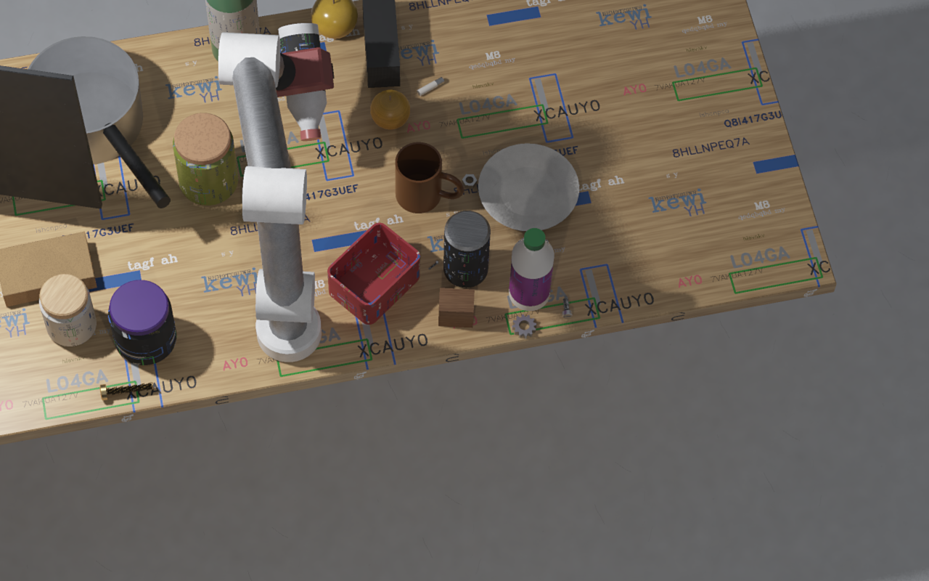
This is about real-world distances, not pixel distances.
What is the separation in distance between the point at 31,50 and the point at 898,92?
160.6 centimetres

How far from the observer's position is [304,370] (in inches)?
138.18

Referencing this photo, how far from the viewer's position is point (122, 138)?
3567 mm

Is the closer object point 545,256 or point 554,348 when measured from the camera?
point 545,256

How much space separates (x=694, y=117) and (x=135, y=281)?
0.90 metres

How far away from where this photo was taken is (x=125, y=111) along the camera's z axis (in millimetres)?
3593

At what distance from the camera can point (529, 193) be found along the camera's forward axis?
3648mm

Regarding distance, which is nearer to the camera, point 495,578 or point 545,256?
point 545,256

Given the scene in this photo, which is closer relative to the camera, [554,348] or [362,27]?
[362,27]

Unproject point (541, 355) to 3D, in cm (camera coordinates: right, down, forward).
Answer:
(13.3, 11.3, 425.2)

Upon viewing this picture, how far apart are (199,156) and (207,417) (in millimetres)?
785

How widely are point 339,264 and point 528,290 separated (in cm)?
27.7

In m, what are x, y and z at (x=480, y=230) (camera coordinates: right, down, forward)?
(0.022, -0.085, 3.482)

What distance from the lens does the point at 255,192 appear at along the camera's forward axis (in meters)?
3.13

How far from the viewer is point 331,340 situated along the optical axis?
3533mm

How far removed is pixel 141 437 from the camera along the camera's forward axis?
4164 millimetres

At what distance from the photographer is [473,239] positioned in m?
3.48
